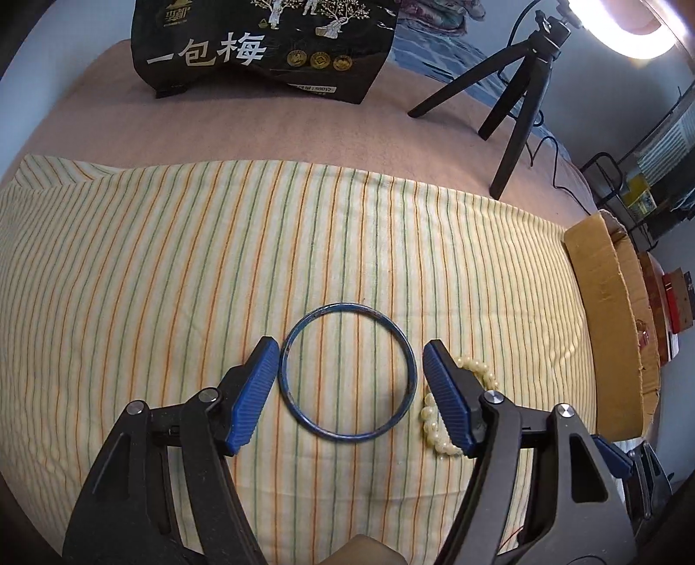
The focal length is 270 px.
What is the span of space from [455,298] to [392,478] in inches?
4.43

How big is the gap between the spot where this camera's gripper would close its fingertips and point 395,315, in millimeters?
31

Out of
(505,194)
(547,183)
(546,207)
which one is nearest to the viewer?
(505,194)

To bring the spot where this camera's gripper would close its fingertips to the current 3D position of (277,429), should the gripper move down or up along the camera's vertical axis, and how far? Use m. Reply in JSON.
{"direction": "down", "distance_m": 0.035}

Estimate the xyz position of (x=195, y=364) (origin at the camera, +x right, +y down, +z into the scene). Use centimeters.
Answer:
(-7.0, 4.1, 10.4)

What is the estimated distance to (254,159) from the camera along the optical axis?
6.36 inches

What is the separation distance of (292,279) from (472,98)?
439 millimetres

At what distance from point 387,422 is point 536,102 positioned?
0.282 meters

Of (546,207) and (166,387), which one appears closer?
(166,387)

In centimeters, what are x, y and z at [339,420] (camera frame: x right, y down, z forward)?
(-0.5, 6.9, 11.3)

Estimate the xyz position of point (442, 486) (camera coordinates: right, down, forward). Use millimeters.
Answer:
(53, 120, 109)

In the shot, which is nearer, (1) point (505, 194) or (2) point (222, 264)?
(2) point (222, 264)

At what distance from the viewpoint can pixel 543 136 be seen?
463 millimetres

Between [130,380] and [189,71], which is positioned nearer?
[130,380]

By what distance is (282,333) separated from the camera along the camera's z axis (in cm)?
12.3

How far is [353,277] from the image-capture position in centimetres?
14.6

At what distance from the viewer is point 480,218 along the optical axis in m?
0.199

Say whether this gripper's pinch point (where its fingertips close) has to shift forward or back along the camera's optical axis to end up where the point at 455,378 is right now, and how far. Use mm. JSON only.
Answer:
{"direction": "back", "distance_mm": 47}

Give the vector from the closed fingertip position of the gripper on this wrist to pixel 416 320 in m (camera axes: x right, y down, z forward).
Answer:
(0.038, -0.009, 0.016)

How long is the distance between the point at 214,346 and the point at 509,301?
0.636ft

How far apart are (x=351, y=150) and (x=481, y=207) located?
119 mm

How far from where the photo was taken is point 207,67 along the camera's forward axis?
145 mm

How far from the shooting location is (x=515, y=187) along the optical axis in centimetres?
25.9

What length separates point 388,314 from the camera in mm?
143

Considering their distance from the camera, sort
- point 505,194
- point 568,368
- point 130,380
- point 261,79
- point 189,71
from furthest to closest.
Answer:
point 505,194 > point 261,79 > point 568,368 > point 189,71 > point 130,380

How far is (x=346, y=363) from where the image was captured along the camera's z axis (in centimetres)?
12.6

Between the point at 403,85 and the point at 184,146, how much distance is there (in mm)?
281
